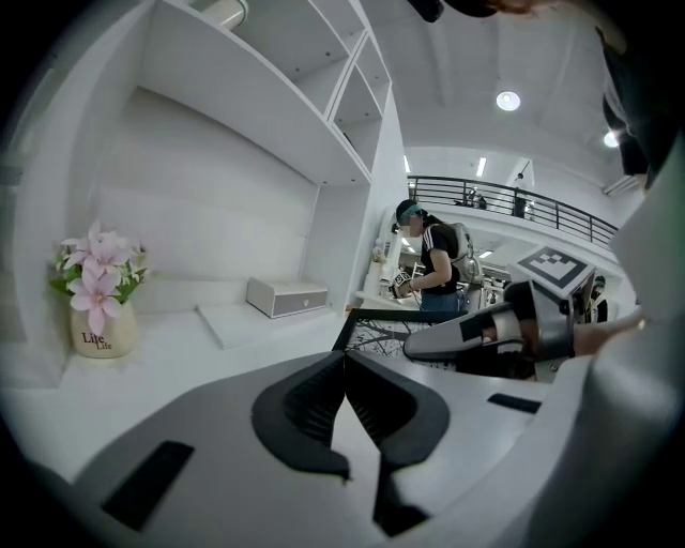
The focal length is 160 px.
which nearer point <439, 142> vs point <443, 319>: point <443, 319>
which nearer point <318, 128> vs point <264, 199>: point <318, 128>
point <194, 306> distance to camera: 33.0cm
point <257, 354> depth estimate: 27.0cm
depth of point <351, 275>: 56.6cm
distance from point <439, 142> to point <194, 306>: 542.1cm
